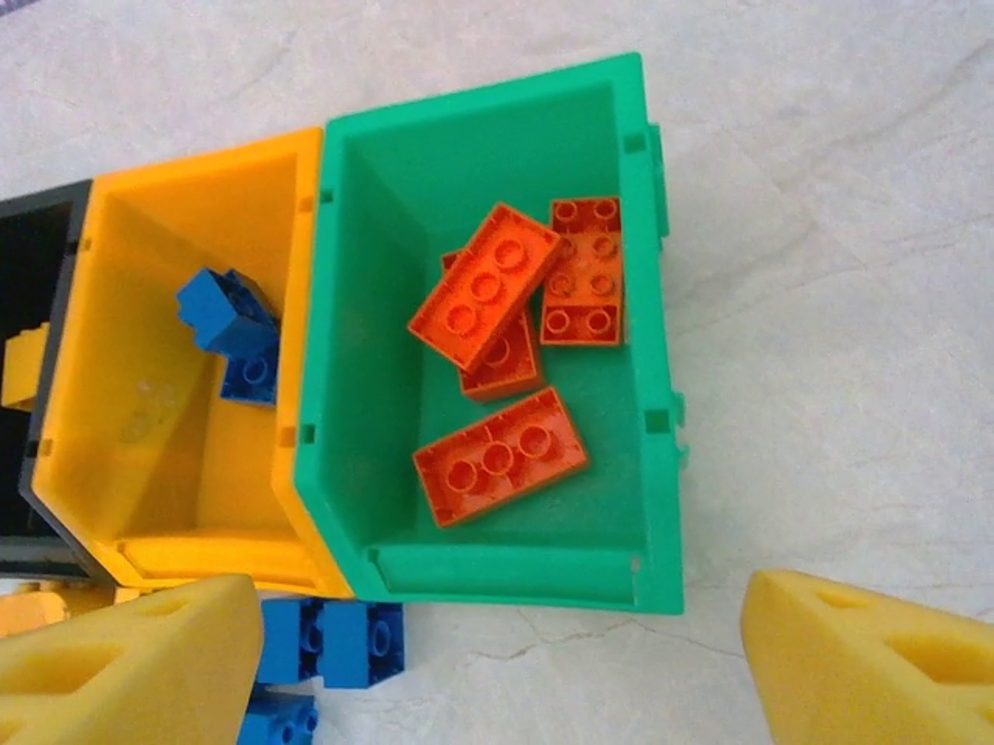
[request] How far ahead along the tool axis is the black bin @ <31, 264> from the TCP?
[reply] 26.7 centimeters
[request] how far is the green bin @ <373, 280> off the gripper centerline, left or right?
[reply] left: 4.8 centimeters
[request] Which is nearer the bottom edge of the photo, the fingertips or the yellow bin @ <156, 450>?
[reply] the fingertips
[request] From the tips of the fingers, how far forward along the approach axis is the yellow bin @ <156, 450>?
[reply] 16.9 centimeters
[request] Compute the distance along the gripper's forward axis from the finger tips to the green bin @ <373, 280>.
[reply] 16.5 centimeters
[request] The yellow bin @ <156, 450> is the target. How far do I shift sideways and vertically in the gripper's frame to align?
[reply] left: 15.8 centimeters, then down: 8.4 centimeters
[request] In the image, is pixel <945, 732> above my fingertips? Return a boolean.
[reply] false
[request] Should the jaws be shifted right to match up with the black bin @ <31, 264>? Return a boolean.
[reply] false
